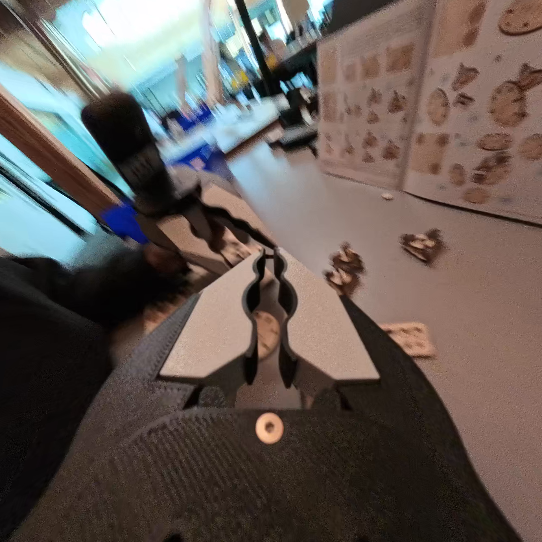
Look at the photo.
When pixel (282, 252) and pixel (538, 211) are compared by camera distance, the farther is pixel (538, 211).
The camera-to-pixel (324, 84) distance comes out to 13.1 inches.
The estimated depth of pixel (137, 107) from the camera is 7.2 inches.
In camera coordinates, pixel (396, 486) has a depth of 1.7 inches.
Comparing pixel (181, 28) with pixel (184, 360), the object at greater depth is pixel (181, 28).
